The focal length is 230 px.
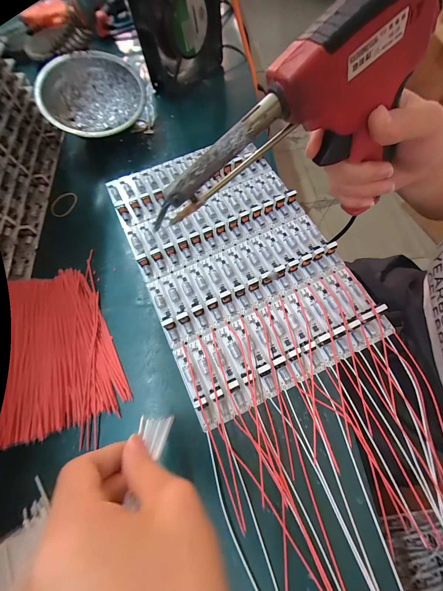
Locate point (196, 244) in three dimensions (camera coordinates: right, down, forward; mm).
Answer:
(-27, -55, 251)

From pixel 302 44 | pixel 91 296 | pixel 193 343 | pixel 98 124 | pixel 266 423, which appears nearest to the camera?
pixel 302 44

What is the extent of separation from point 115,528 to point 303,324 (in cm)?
18.8

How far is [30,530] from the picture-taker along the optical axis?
6.65 inches

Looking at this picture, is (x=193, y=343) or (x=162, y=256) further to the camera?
(x=162, y=256)

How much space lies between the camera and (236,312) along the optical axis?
0.227 m

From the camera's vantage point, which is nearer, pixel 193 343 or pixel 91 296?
pixel 193 343

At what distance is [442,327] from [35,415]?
379 millimetres

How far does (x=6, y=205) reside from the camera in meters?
0.262

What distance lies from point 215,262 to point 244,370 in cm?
11.4

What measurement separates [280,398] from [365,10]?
240mm

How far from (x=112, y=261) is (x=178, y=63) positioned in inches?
12.95

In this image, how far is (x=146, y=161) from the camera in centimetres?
32.1

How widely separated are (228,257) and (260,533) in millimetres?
232

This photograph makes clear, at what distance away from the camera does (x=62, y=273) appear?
248mm

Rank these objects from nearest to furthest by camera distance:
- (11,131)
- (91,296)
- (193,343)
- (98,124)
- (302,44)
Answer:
1. (302,44)
2. (193,343)
3. (91,296)
4. (11,131)
5. (98,124)

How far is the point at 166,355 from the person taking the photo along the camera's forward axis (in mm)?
219

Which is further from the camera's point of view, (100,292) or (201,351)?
(100,292)

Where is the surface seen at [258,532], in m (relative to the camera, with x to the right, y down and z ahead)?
(0.028, 0.177, 0.170)

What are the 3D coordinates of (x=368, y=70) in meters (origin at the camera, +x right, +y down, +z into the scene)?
(0.082, -0.124, 0.129)

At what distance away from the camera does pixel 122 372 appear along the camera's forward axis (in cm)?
21.3

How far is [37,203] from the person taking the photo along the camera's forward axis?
29.3 centimetres

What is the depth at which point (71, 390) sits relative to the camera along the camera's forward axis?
20.5cm
